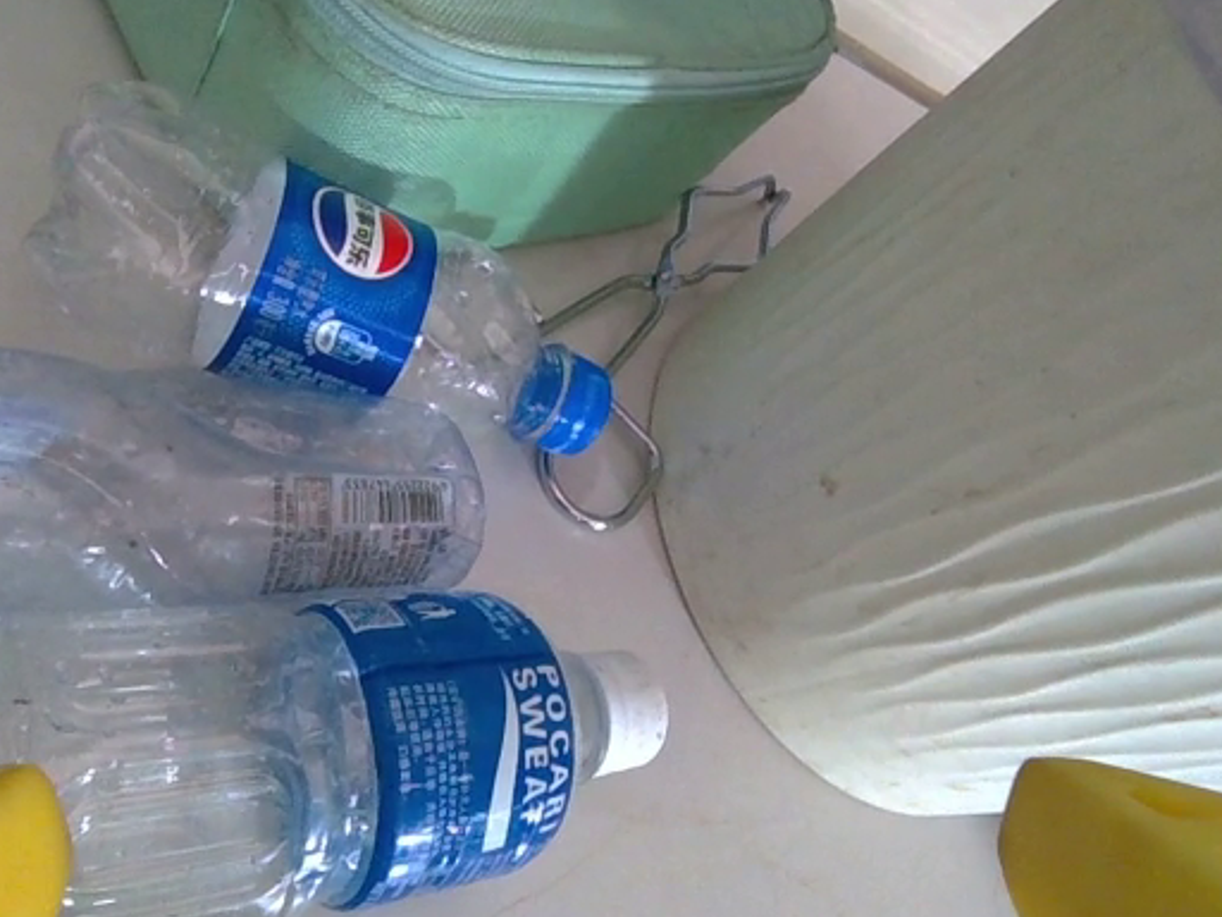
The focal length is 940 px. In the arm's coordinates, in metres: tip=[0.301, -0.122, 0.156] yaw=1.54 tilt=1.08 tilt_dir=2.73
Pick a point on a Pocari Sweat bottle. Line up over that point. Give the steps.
Pocari Sweat bottle: pixel (395, 774)
Going straight down, the gripper lands at: (240, 883)
Gap right in the image ≈ 0.023 m
Gap up in the image ≈ 0.019 m
Image right, in the arm's axes = (cos(yaw), sin(yaw)) = (cos(1.54), sin(1.54)) = (0.031, 1.000)
Image up, in the arm's axes = (-sin(yaw), cos(yaw)) = (-1.000, 0.031)
Move = gap right × image right + gap up × image up = 0.023 × (0.031, 1.000) + 0.019 × (-1.000, 0.031) = (-0.018, 0.024) m
Target = tip + move = (0.301, -0.122) + (-0.018, 0.024) = (0.283, -0.098) m
Distance to move = √((-0.018)² + 0.024²) = 0.030 m
Lined up to begin with (within 0.02 m)? 0.030 ≥ 0.02, so no
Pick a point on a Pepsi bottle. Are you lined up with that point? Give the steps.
Pepsi bottle: pixel (323, 285)
Going straight down, the gripper lands at: (240, 883)
Gap right in the image ≈ 0.001 m
Gap up in the image ≈ 0.126 m
Image right, in the arm's axes = (cos(yaw), sin(yaw)) = (cos(1.54), sin(1.54)) = (0.031, 1.000)
Image up, in the arm's axes = (-sin(yaw), cos(yaw)) = (-1.000, 0.031)
Move = gap right × image right + gap up × image up = 0.001 × (0.031, 1.000) + 0.126 × (-1.000, 0.031) = (-0.126, 0.005) m
Target = tip + move = (0.301, -0.122) + (-0.126, 0.005) = (0.175, -0.117) m
Distance to move = √((-0.126)² + 0.005²) = 0.126 m
Lined up (within 0.02 m)? 0.126 ≥ 0.02, so no
